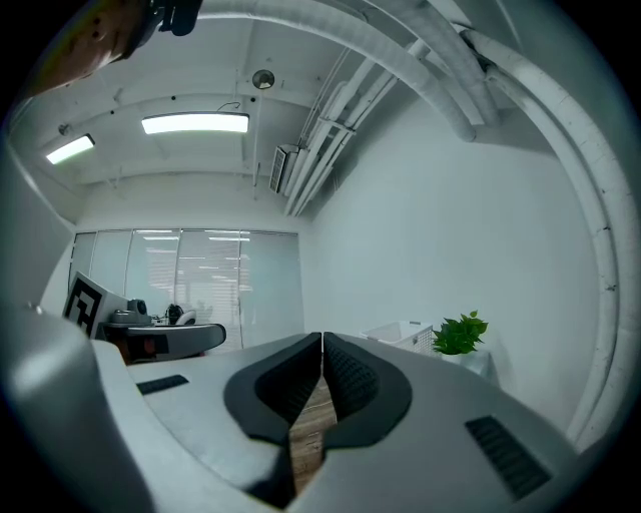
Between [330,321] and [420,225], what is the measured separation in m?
1.775

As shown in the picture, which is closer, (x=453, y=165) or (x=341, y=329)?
(x=453, y=165)

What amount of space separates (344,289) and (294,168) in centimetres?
175.7

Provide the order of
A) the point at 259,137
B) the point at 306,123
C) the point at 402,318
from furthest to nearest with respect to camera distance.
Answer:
1. the point at 259,137
2. the point at 306,123
3. the point at 402,318

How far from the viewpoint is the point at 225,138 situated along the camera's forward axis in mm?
1776

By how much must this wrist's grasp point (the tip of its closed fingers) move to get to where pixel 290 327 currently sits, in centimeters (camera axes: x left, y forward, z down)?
(55.6, 237.1, 119.6)

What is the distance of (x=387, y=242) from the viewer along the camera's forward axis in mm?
1276

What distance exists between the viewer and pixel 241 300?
7.463ft

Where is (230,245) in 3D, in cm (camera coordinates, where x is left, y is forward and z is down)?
(160.7, 239.8, -17.2)

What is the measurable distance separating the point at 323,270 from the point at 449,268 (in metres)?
1.868

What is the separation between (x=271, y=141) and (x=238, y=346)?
132.15 inches

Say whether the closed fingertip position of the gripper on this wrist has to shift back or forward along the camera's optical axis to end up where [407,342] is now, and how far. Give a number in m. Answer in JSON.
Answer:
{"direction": "forward", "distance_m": 0.501}

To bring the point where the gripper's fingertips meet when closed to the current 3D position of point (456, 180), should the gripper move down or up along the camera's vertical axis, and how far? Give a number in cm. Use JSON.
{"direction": "up", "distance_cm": 52.9}

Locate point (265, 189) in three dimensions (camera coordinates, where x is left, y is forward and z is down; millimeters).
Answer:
(1180, 2871, -1363)

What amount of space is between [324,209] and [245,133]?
176.4 cm

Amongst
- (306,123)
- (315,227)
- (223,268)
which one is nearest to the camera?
(306,123)

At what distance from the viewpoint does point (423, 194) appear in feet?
3.111

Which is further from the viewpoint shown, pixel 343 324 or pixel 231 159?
pixel 231 159

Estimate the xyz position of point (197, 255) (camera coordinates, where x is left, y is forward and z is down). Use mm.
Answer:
(2123, 2138, 2)

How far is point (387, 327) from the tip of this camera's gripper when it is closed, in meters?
0.933

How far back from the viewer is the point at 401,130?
3.472 ft

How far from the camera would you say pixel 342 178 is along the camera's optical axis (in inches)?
79.51

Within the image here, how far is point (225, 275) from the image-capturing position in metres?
2.266

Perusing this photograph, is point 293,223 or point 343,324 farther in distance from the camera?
point 293,223

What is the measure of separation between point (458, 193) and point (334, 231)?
161.1 centimetres

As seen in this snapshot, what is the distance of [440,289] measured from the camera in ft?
2.710

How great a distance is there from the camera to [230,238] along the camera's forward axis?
2.423 metres
